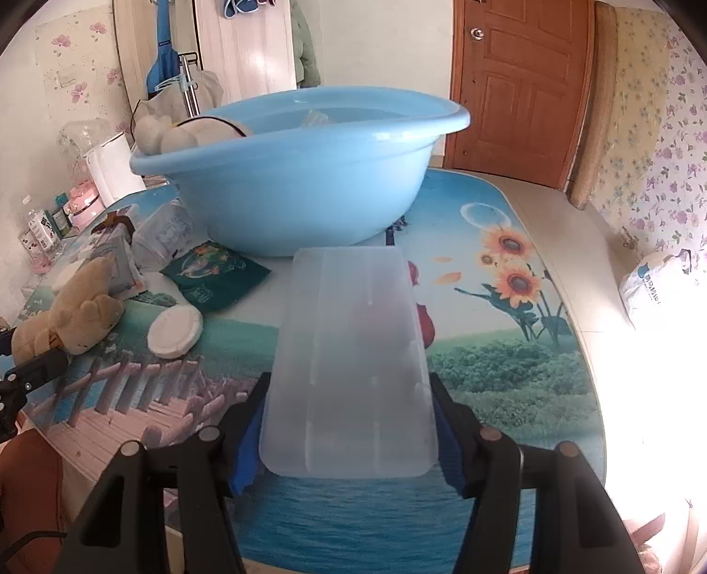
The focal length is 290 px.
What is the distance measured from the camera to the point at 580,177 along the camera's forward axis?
49.83 inches

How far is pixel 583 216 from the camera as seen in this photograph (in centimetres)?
128.8

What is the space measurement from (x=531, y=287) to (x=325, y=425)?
0.162 meters

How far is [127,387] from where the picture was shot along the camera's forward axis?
122 mm

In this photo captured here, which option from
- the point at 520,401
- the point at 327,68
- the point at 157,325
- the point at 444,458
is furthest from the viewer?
the point at 327,68

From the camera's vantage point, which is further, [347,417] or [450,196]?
[450,196]

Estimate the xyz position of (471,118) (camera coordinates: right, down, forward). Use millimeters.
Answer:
(673, -970, 1331)

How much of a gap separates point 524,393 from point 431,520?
0.077 meters

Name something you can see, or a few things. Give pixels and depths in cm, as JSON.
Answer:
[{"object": "frosted box", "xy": [353, 361], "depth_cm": 11.1}]

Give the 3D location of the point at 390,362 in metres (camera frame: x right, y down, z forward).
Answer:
(0.015, 0.030, 0.111)

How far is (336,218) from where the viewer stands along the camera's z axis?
161 millimetres

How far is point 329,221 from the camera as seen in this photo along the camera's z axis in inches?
6.37

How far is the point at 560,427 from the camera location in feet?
0.334

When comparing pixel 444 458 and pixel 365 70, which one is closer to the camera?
pixel 444 458

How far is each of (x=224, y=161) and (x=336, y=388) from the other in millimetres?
100

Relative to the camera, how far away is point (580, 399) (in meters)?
0.110

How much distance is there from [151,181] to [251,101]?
0.699m

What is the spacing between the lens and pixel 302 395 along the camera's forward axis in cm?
10.0
